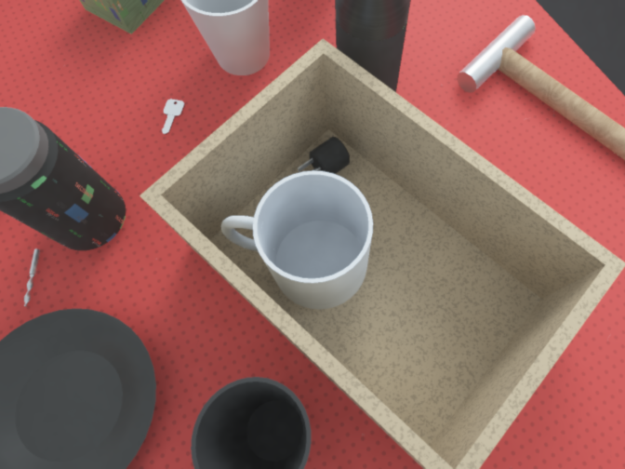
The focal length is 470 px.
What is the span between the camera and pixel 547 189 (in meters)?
0.468

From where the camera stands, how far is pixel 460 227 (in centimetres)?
44.4

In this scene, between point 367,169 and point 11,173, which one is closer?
point 11,173

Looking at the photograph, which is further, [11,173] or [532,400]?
[532,400]

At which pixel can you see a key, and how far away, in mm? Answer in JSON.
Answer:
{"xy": [172, 113], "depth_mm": 525}

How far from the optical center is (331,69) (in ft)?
1.333

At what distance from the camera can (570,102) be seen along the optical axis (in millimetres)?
475

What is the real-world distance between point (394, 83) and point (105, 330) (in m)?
0.365

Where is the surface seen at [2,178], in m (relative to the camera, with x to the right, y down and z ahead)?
(-0.215, -0.039, 0.347)

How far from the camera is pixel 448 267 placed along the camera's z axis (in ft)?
1.460

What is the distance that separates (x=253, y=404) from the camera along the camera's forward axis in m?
0.395

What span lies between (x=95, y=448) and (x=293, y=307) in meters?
0.202

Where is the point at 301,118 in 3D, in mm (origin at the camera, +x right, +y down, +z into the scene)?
(-9, -110, 445)

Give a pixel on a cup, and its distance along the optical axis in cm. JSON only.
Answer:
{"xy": [251, 428], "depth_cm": 40.9}

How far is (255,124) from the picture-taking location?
39.2cm

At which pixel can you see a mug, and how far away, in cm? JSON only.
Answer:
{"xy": [311, 237], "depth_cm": 46.1}

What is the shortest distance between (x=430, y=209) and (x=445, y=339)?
0.130 metres

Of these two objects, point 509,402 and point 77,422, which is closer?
point 509,402

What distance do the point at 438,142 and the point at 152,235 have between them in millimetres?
294

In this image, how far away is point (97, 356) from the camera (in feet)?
1.443
